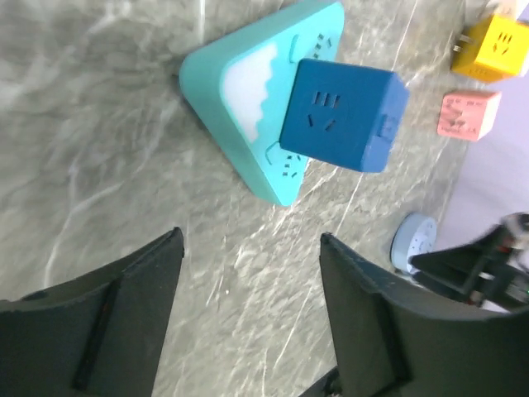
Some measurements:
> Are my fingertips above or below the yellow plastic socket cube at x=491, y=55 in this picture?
below
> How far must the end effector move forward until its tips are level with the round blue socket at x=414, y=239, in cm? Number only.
19.9
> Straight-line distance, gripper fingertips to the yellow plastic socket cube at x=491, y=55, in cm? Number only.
43.9
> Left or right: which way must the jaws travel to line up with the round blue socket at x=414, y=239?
right
